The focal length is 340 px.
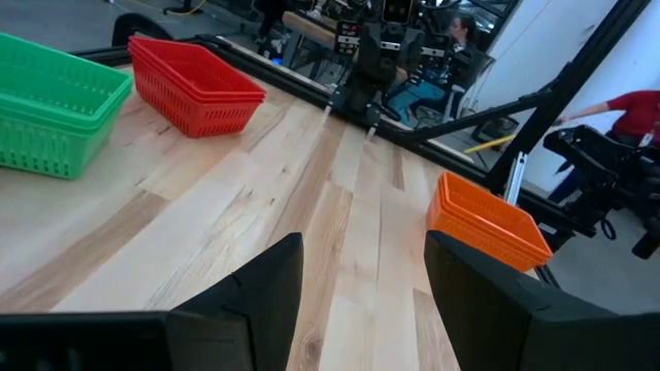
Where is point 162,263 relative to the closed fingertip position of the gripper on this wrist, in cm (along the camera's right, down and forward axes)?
(-14.6, 4.0, 15.5)

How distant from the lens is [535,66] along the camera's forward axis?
139.19 inches

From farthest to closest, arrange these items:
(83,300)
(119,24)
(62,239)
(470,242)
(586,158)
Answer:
(586,158) → (119,24) → (470,242) → (62,239) → (83,300)

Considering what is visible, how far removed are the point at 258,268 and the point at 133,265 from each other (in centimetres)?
22.4

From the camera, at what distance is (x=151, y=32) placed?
0.60m

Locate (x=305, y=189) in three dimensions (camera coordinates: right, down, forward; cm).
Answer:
(-3.6, 0.0, 44.7)

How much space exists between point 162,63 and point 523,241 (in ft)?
1.65

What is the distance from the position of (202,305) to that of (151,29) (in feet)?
2.26

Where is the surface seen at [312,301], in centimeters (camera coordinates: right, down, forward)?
(-1.8, 10.0, 29.8)

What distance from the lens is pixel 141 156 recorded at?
0.36 meters

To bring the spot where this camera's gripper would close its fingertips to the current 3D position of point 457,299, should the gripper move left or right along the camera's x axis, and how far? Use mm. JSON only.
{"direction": "right", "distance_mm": 21}

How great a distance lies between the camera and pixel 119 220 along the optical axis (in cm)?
28.1

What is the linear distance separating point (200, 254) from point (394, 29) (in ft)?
1.50

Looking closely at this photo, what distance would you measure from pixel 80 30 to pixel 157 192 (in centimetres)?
302.6

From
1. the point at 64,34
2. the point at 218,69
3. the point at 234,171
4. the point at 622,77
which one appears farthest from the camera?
the point at 622,77

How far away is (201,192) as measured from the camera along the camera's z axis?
0.35 metres

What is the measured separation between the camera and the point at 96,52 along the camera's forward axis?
18.85 inches

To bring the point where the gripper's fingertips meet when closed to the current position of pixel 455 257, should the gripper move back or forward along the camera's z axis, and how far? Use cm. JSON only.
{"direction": "back", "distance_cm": 2.6}

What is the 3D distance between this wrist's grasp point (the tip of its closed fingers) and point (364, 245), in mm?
293

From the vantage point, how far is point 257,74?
738mm

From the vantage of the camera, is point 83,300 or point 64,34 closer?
point 83,300

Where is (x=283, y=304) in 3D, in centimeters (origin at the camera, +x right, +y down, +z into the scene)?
(-1.2, 2.7, 7.9)

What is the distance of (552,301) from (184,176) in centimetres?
36.4

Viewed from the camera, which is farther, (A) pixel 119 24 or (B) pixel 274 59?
(B) pixel 274 59

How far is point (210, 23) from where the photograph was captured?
4.28 metres

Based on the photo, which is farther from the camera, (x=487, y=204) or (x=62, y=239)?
(x=487, y=204)

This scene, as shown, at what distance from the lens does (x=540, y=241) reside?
45.7 centimetres
